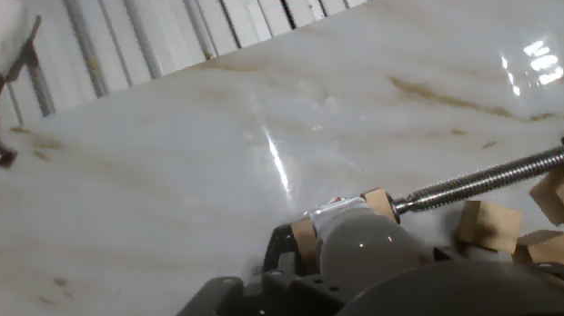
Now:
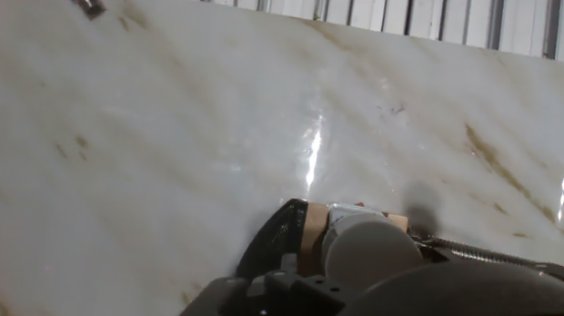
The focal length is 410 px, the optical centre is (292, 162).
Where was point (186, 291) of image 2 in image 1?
out of view
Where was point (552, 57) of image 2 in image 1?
out of view
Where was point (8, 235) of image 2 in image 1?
out of view
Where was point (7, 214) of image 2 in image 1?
out of view
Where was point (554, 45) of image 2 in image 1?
out of view
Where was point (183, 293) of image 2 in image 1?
out of view
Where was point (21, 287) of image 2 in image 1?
out of view
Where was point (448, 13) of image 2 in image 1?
out of view
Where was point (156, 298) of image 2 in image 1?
out of view
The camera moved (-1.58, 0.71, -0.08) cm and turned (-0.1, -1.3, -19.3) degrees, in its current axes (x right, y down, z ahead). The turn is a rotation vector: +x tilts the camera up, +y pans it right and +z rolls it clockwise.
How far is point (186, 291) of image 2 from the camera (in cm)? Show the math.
Match in image 1: out of view, so can't triangulate
Estimated depth ≈ 30.5 cm
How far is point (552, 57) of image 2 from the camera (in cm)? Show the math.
Match in image 1: out of view, so can't triangulate
Estimated depth ≈ 32.4 cm
